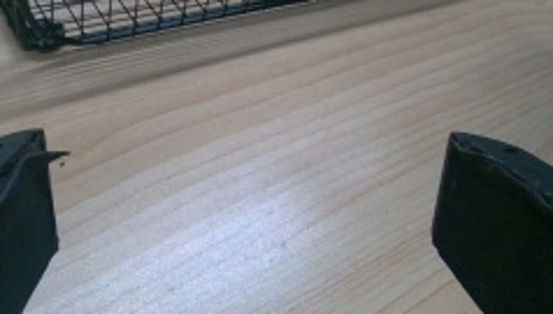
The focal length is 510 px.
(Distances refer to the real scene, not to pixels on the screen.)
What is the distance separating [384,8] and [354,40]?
0.152ft

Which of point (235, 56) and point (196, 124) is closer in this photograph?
point (196, 124)

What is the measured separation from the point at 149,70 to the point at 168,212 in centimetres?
7.7

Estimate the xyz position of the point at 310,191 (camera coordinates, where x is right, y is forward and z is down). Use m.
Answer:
(0.014, 0.219, 0.015)

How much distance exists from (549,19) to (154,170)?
1.046ft

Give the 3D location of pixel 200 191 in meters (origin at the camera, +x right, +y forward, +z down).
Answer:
(-0.031, 0.201, 0.014)

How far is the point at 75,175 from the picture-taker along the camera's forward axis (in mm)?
187

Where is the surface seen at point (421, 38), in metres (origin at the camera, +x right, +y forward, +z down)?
(0.086, 0.319, -0.071)

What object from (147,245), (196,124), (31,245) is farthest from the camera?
(196,124)

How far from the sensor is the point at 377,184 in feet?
0.766

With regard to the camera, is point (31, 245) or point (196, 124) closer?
point (31, 245)

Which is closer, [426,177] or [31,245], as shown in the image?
[31,245]

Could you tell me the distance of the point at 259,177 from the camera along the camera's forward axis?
21.5cm

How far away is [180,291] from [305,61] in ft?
0.482

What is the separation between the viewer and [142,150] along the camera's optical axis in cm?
20.4

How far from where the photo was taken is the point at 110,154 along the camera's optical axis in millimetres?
198

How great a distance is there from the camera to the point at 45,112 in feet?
0.656

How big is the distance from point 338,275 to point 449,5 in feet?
0.762

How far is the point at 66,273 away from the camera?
0.164m

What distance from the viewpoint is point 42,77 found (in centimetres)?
21.0

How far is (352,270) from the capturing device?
7.92 inches

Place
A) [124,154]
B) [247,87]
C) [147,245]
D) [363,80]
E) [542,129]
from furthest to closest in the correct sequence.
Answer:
[542,129], [363,80], [247,87], [124,154], [147,245]

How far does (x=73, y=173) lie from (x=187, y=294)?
6.5 cm
